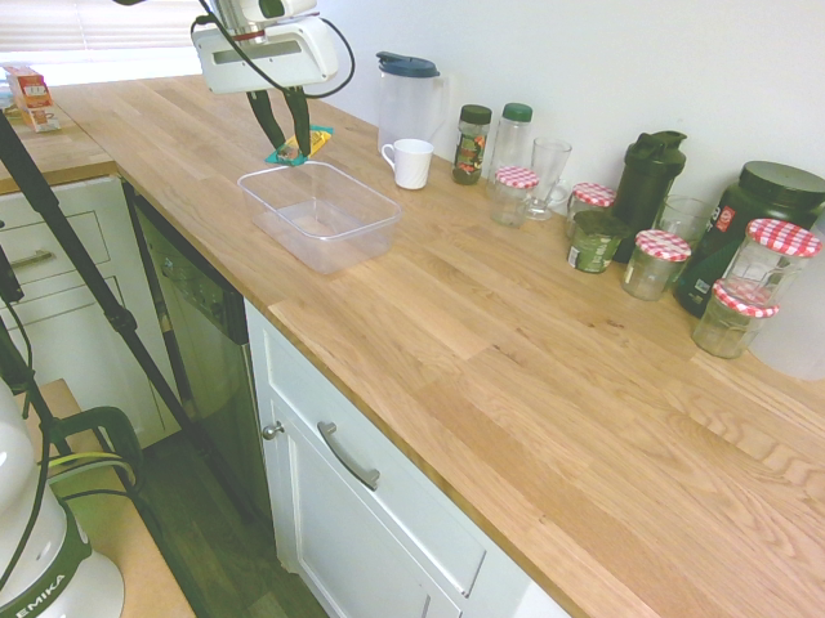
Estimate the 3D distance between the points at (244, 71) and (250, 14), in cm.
8.6
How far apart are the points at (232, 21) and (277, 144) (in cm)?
16.9
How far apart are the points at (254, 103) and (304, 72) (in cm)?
10.6
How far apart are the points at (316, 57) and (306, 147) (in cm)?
13.6
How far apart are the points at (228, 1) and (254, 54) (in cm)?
7.0
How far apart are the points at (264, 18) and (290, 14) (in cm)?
3.5
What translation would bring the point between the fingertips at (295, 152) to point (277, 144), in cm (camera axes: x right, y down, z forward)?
-2.4, -0.8, -1.1
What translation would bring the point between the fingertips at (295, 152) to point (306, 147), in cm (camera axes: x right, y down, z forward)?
2.0, -0.1, -2.0
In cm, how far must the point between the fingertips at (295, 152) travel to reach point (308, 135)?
3.6
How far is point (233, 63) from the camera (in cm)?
67.1
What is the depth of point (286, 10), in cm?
58.7
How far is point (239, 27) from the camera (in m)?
0.611
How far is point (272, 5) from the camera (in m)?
0.589
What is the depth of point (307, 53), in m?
0.625
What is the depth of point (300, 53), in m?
0.629
